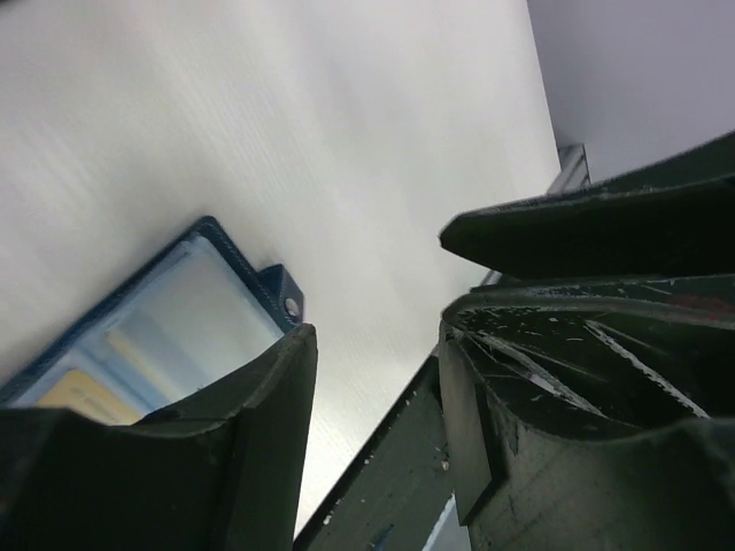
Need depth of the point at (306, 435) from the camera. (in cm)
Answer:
13
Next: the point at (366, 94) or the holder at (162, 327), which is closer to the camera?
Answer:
holder at (162, 327)
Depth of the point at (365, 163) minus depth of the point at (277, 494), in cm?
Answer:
20
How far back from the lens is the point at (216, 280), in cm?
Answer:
23
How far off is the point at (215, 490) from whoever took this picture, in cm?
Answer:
6
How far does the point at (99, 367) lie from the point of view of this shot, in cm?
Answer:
19
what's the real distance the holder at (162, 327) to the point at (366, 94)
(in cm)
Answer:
19
